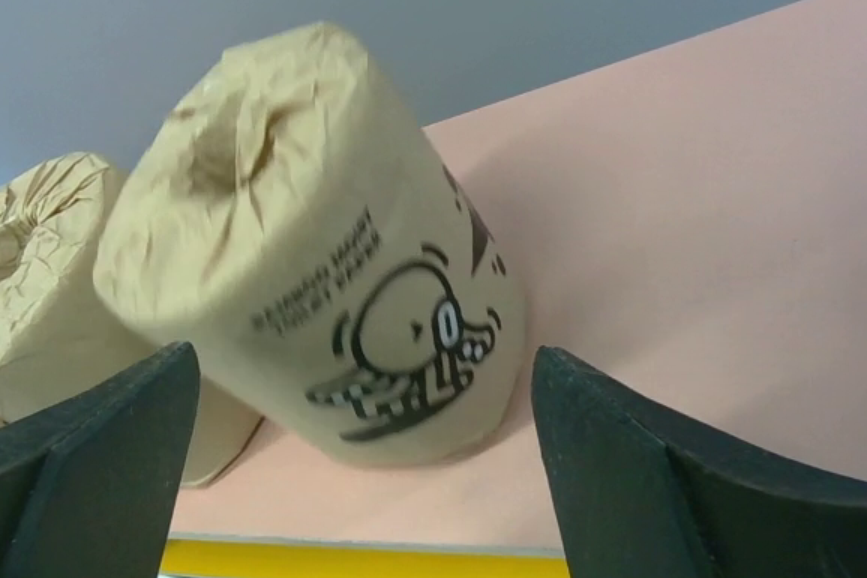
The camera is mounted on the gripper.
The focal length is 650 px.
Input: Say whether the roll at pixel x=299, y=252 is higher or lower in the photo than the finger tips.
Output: higher
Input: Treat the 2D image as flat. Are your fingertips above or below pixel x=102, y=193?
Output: below
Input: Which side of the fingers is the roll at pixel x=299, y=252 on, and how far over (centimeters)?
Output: left by 1.6
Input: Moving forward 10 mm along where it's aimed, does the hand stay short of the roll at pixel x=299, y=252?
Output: yep
